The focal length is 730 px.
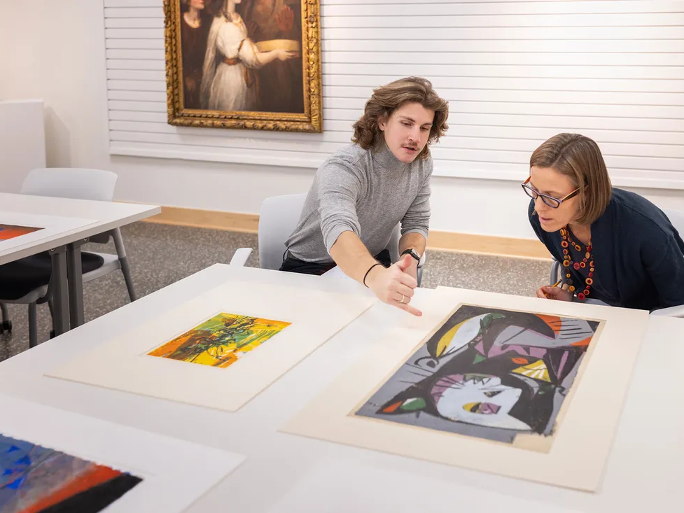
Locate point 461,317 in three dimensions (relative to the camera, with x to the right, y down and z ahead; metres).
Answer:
(0.28, 0.14, 1.68)

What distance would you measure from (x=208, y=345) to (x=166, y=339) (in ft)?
0.34

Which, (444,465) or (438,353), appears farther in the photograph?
(438,353)

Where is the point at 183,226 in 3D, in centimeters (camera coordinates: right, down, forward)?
(-126, -24, 579)

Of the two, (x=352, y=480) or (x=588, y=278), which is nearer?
(x=352, y=480)

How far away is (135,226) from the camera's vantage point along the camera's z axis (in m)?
5.89

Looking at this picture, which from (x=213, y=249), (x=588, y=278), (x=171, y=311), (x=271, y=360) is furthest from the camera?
(x=213, y=249)

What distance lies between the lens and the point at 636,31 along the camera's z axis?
14.1 feet

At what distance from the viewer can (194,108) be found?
5.55 meters

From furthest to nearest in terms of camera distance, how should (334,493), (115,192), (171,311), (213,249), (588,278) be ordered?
(115,192) → (213,249) → (588,278) → (171,311) → (334,493)

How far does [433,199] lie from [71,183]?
251 cm

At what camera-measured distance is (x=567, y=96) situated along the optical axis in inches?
178

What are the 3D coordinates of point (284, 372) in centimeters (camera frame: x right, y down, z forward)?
(-11, 22, 139)

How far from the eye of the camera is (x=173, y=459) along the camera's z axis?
1093 millimetres

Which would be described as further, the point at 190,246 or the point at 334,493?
the point at 190,246

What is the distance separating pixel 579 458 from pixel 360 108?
4191mm

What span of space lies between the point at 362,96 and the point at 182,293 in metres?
3.38

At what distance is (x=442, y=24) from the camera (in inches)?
185

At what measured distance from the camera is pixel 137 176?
5948mm

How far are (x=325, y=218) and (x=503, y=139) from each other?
2.99m

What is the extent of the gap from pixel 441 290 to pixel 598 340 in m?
0.47

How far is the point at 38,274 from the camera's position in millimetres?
2948

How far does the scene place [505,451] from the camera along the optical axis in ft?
3.61
